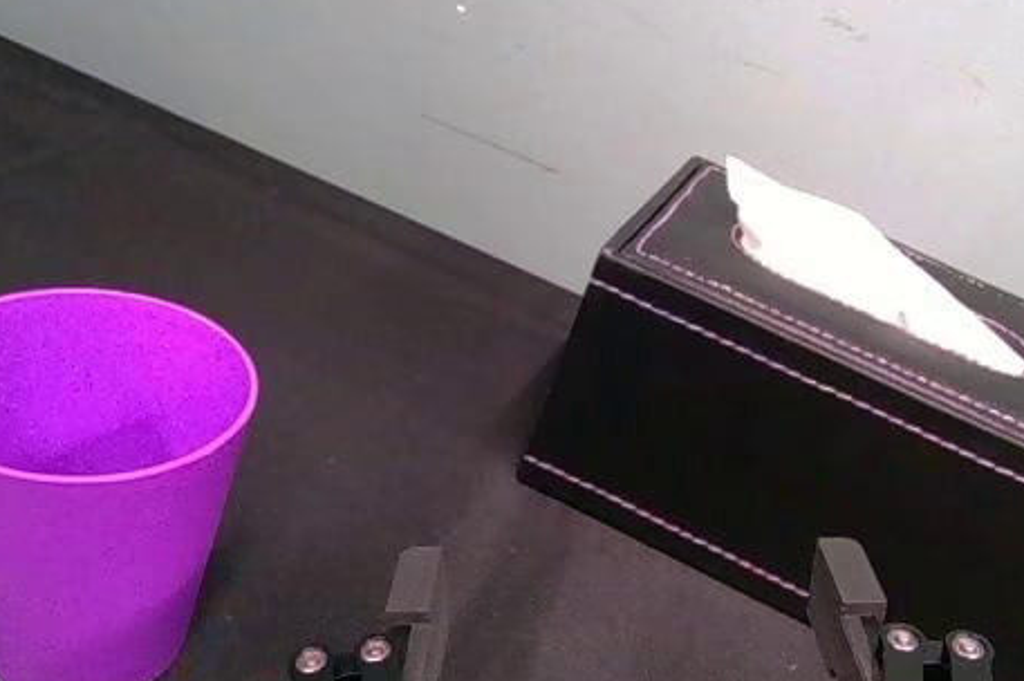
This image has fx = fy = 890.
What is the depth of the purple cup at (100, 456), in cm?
20.9
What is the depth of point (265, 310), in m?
0.351
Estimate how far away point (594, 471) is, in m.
0.301
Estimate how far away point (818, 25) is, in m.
0.583
